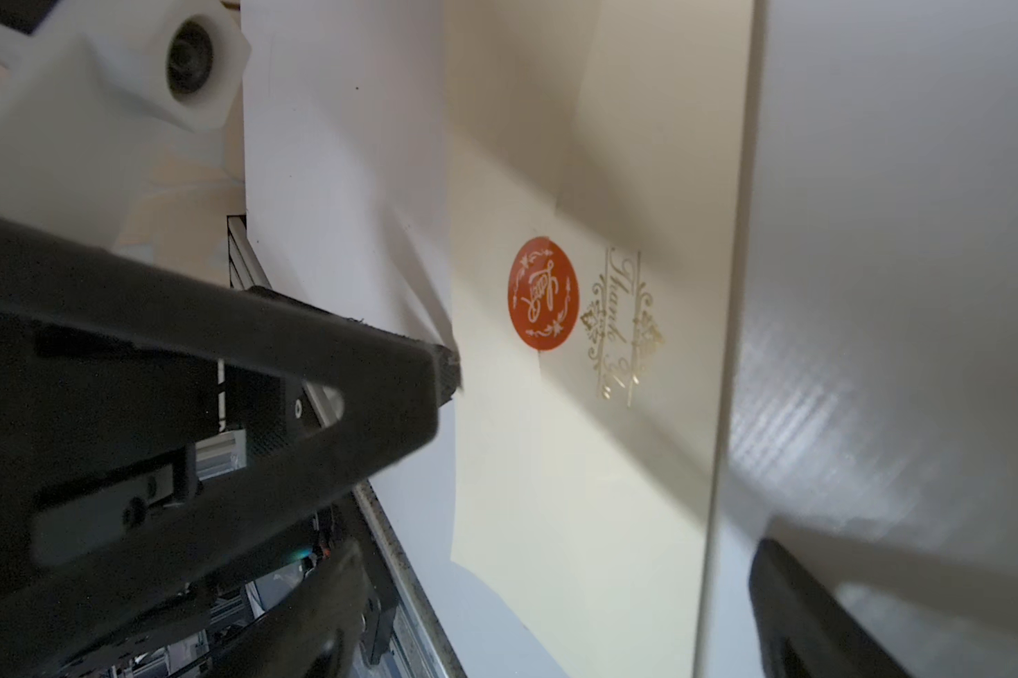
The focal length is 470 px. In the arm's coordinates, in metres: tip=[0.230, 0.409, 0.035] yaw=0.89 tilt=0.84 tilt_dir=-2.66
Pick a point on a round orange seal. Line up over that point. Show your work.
Round orange seal: at (543, 282)
Spot straight below the gripper: (648, 508)
Error right in the picture ≈ -0.038 m
Error up in the picture ≈ 0.050 m
Picture right, in the arm's axes = (cos(yaw), sin(yaw)) = (cos(0.89), sin(0.89)) = (0.629, 0.777)
Picture up, in the arm's axes = (-sin(yaw), cos(yaw)) = (-0.777, 0.629)
Move = error right · picture right + error up · picture up = -0.038 · (0.629, 0.777) + 0.050 · (-0.777, 0.629) = (-0.063, 0.002) m
New position = tip + move = (0.230, 0.409) + (-0.063, 0.002) = (0.167, 0.411) m
Length of the move = √((-0.063)² + 0.002²) = 0.063 m
Already lined up (within 0.02 m)? 0.063 ≥ 0.02, so no
